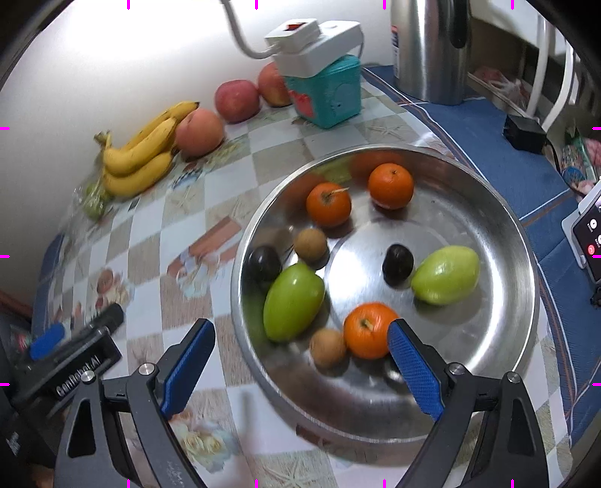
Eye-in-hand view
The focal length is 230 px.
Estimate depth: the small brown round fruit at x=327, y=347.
13.7 centimeters.
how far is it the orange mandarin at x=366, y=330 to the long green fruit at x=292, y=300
4.9 centimeters.
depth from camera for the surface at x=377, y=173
17.2 centimeters.
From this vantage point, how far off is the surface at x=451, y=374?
6.2 centimeters.
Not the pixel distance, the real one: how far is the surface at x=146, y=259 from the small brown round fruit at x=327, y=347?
23.4 centimeters.
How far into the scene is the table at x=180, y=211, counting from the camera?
25.2 centimeters.
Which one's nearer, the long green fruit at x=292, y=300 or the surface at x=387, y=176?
The long green fruit at x=292, y=300.
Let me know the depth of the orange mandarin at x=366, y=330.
12.7 centimeters.
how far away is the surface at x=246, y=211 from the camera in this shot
22.5 centimeters.
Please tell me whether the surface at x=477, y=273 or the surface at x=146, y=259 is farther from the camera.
The surface at x=146, y=259.
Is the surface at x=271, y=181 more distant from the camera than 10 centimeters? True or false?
True.
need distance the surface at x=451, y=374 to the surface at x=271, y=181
22.8 centimeters.
